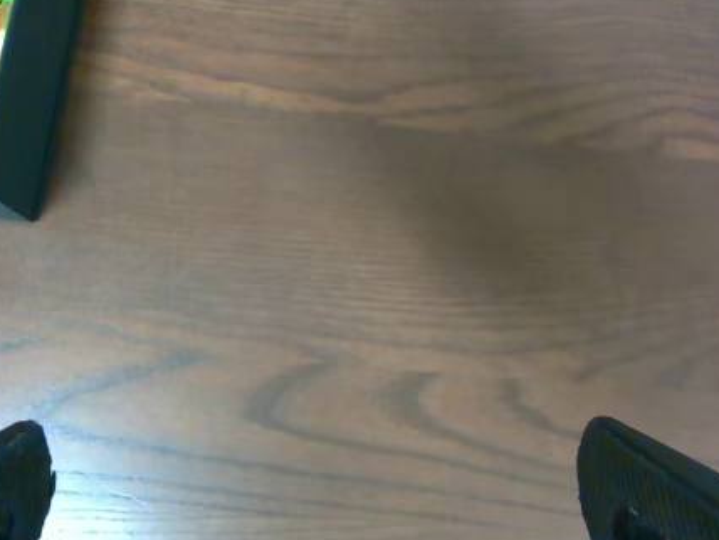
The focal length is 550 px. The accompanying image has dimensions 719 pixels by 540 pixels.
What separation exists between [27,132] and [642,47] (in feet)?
1.557

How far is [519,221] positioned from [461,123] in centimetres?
8.6

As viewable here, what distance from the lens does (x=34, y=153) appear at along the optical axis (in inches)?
13.17

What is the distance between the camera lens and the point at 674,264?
43.4 centimetres

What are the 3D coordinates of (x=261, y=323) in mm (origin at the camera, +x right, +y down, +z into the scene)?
(-67, 36, 366)

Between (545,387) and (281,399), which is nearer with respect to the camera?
(281,399)

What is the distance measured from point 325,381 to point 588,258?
217mm

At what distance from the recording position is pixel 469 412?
15.05 inches

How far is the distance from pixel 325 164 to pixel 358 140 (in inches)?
1.26

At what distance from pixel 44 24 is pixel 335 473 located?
347 millimetres

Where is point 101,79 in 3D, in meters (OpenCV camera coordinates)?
(-0.187, -0.138, 0.376)

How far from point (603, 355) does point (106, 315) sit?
0.348 meters

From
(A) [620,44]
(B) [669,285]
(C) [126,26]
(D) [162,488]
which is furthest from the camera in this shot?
(A) [620,44]

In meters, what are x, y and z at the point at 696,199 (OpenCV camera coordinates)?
(0.261, -0.055, 0.449)

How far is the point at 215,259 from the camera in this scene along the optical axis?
367 millimetres

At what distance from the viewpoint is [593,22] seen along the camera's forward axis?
46.5 cm

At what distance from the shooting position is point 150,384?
1.130 feet

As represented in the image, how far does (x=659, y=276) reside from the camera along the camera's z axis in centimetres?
43.0

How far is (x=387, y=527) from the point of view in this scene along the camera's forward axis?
1.173ft

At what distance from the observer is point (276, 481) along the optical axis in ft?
1.145

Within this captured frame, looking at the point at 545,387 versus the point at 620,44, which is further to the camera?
the point at 620,44

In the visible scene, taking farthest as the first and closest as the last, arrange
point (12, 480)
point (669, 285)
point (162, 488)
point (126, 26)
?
1. point (669, 285)
2. point (126, 26)
3. point (162, 488)
4. point (12, 480)

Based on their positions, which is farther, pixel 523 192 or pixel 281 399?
pixel 523 192
